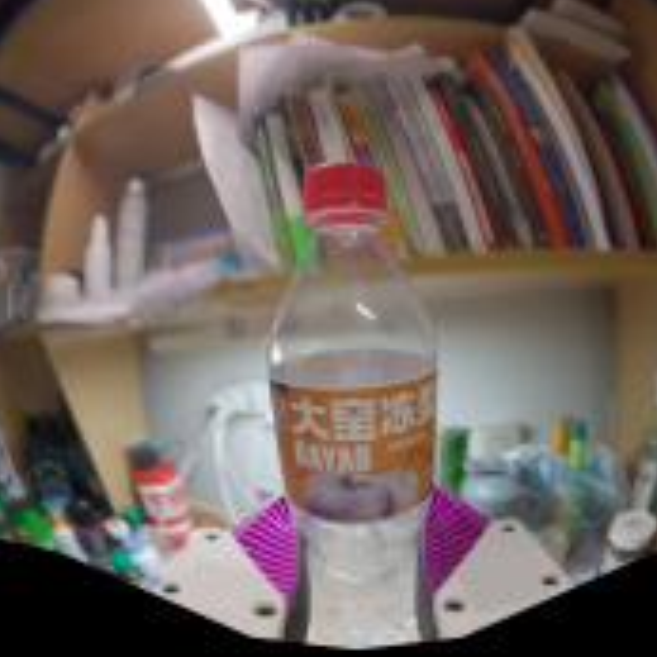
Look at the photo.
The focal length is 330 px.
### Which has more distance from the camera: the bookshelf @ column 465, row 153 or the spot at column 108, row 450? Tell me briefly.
The spot at column 108, row 450, I'd say.

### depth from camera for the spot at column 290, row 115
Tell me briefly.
Maybe 34 centimeters.

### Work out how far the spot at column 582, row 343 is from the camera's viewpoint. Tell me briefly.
About 57 centimeters.

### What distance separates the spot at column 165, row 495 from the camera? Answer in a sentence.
I'd say 52 centimeters.

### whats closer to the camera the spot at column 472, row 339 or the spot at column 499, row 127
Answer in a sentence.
The spot at column 499, row 127 sits closer.

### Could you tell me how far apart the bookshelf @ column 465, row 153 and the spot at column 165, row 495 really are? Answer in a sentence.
It's about 73 centimeters.

